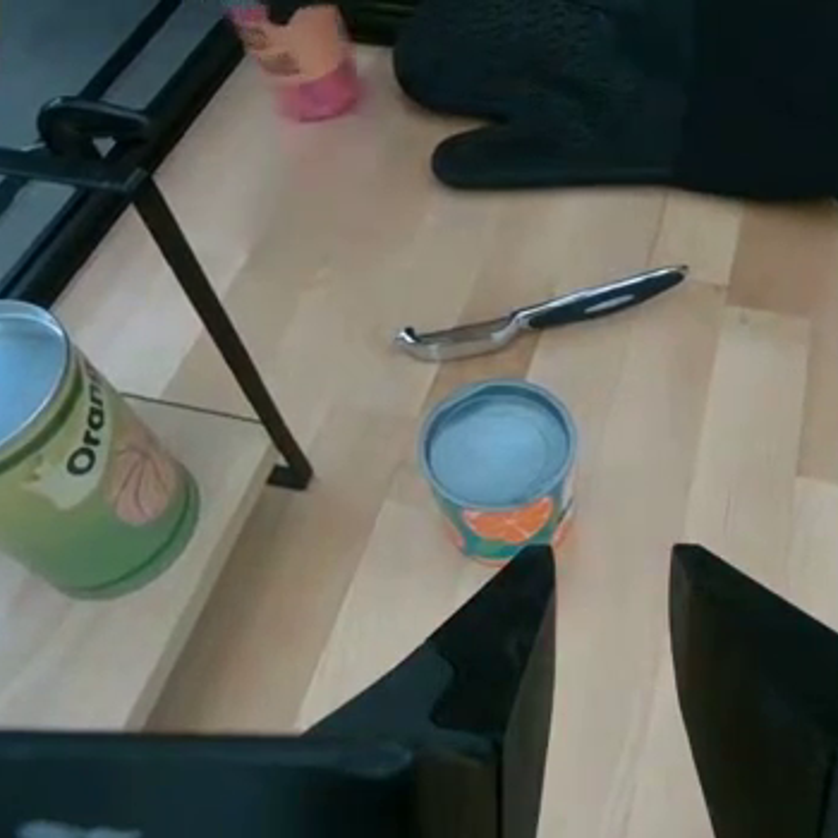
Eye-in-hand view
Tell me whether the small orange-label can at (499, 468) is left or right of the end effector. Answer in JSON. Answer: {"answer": "left"}
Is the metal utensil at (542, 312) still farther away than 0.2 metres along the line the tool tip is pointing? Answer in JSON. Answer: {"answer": true}
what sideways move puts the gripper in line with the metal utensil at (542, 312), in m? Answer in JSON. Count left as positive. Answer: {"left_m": 0.008}
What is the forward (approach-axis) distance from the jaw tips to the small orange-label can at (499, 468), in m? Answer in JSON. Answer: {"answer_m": 0.200}
